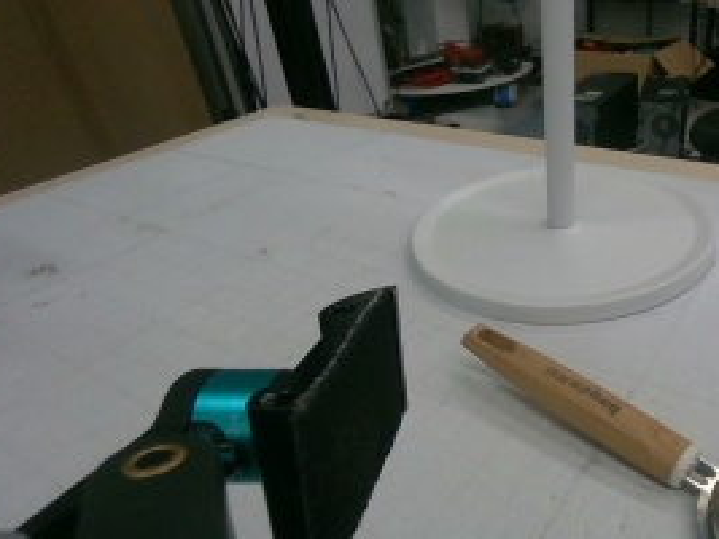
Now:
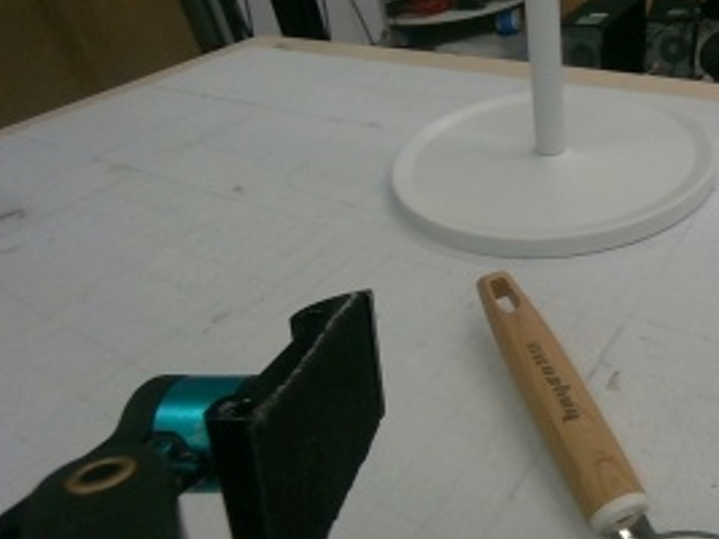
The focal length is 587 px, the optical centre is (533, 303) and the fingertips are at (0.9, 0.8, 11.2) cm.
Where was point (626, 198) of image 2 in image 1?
[633, 269]
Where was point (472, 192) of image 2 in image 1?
[489, 260]
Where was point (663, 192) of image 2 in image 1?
[668, 265]
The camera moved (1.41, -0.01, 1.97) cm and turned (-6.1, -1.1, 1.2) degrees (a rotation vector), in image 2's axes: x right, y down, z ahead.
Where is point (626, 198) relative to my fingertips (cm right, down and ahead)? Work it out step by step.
Match in image 1: (633, 269)
Lens distortion: small
Without the rotation = (633, 269) rotated by (6.1, 1.1, -1.2) degrees = (645, 203)
Disparity in x = 645 − 626 = 19 px
Pixels from centre = 645 − 533 = 112 px
Depth = (focal length × move right − pixels from centre × move ahead) / disparity = (587 × 1.41 − 112 × 1.97) / 19 = (827.67 − 220.64) / 19 = 607.03 / 19 = 31.9 cm
Right of the camera = (x − centre x) × depth / focal length = (626 − 533) × 31.9 / 587 = 5.1 cm
Down from the camera = (y − centre y) × depth / focal length = (198 − 303) × 31.9 / 587 = -5.7 cm
From the fingertips = (right, down, depth) − fingertips = (5.1, -5.7, 31.9) − (0.9, 0.8, 11.2) = (4.2, -6.5, 20.7) cm
Would closing now pinch that exact spot? no
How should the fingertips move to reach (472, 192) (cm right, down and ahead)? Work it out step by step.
Match in image 1: (489, 260)
Lens distortion: small
Without the rotation = (489, 260) rotated by (6.1, 1.1, -1.2) degrees = (498, 197)
Disparity in x = 498 − 472 = 26 px
Pixels from centre = 498 − 533 = -35 px
Depth = (focal length × move right − pixels from centre × move ahead) / disparity = (587 × 1.41 − (-35) × 1.97) / 26 = (827.67 − (-68.95)) / 26 = 896.62 / 26 = 34.5 cm
Right of the camera = (x − centre x) × depth / focal length = (472 − 533) × 34.5 / 587 = -3.6 cm
Down from the camera = (y − centre y) × depth / focal length = (192 − 303) × 34.5 / 587 = -6.5 cm
From the fingertips = (right, down, depth) − fingertips = (-3.6, -6.5, 34.5) − (0.9, 0.8, 11.2) = (-4.5, -7.3, 23.3) cm
Would closing now pinch that exact spot? no
